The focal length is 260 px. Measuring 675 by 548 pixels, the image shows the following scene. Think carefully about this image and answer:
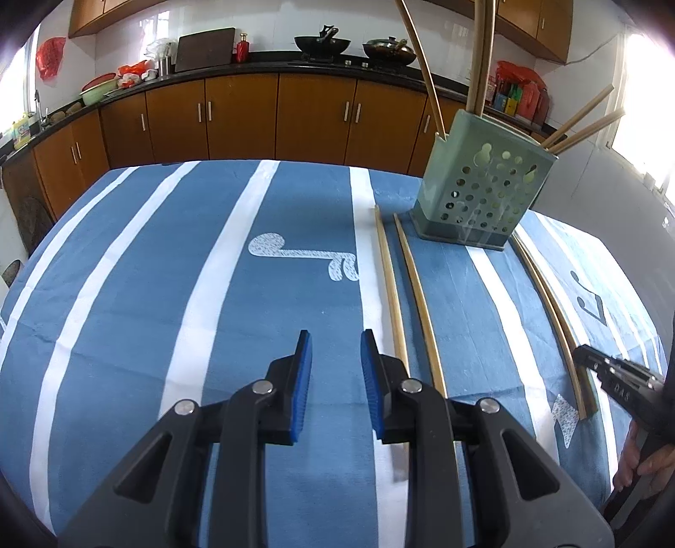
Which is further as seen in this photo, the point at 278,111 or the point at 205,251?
the point at 278,111

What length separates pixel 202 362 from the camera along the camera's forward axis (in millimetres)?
147

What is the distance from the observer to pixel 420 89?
3.406 feet

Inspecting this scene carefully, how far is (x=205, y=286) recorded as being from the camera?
18.9 centimetres

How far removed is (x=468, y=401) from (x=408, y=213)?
0.735 ft

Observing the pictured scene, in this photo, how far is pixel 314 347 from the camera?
0.168 meters

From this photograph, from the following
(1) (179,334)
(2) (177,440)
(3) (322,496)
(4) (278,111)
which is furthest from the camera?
(4) (278,111)

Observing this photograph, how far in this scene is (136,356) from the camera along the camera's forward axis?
0.446 feet

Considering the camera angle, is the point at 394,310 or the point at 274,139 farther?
the point at 274,139

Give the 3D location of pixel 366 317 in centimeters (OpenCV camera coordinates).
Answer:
(2.2, 3.1, 19.1)

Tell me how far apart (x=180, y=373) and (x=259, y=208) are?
19.1 cm

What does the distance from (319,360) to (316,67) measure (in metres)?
1.303

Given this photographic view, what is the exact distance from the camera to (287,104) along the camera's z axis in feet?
3.504

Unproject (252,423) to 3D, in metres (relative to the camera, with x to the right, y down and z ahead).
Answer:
(-0.023, 0.041, 0.060)

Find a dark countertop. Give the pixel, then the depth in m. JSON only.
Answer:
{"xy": [270, 68], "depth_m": 0.912}

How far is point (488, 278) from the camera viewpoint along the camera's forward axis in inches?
9.55

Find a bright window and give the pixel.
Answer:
(650, 84)

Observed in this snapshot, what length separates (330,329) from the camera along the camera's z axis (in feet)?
0.588
